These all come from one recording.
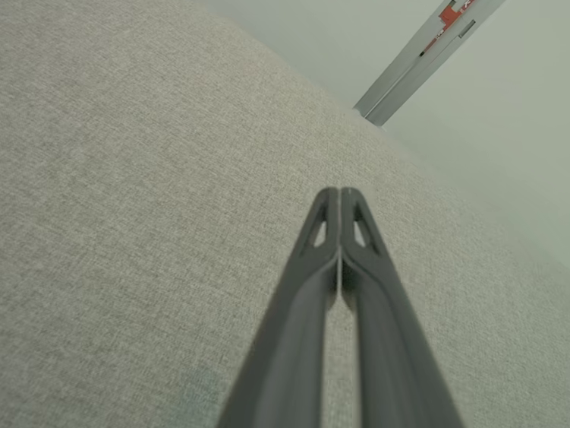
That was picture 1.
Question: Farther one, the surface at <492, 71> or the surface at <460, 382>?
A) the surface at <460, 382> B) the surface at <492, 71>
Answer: B

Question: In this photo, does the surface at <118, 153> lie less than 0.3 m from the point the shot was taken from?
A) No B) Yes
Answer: B

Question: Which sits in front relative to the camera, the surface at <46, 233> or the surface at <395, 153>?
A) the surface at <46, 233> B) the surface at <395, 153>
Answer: A

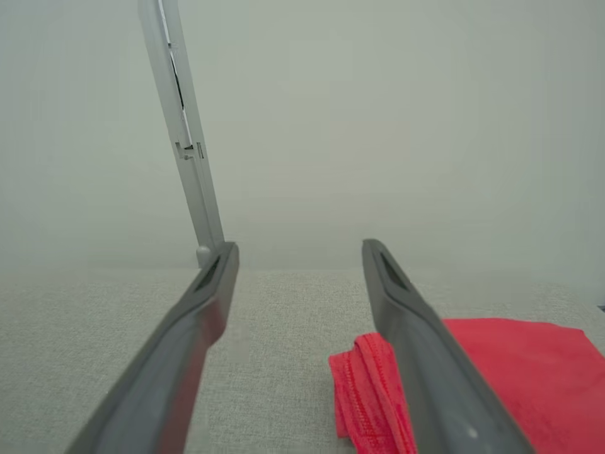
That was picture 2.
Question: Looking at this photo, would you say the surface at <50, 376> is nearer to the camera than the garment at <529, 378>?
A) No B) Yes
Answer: A

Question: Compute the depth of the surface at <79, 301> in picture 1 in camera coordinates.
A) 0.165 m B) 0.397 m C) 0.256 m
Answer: A

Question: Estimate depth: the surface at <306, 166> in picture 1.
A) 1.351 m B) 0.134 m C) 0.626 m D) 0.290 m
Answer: D

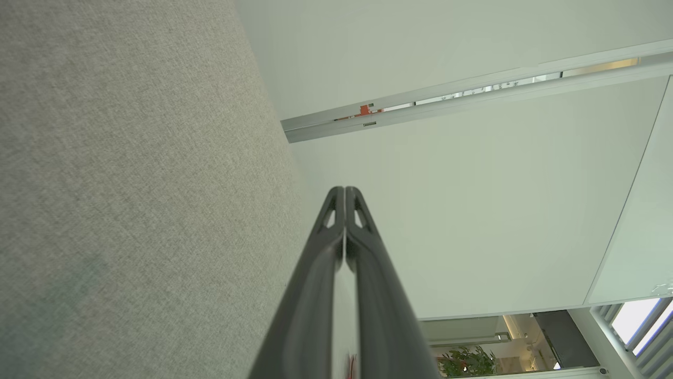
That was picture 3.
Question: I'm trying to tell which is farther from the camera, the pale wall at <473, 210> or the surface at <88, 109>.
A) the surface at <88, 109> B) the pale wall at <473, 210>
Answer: B

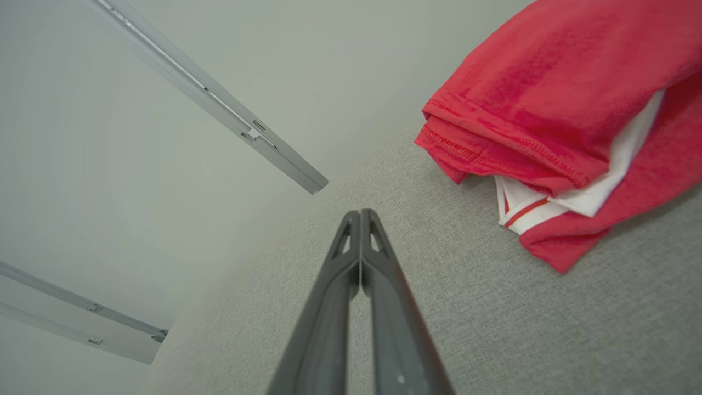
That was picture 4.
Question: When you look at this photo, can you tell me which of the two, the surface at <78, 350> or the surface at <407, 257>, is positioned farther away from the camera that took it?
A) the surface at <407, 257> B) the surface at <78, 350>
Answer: B

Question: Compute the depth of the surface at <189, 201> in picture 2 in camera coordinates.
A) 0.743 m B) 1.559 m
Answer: A

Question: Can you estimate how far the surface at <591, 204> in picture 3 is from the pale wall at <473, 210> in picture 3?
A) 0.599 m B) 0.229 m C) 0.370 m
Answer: C

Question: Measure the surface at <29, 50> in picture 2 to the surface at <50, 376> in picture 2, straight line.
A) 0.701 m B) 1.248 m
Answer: A

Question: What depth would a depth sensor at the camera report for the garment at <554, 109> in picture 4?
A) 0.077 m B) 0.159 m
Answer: B

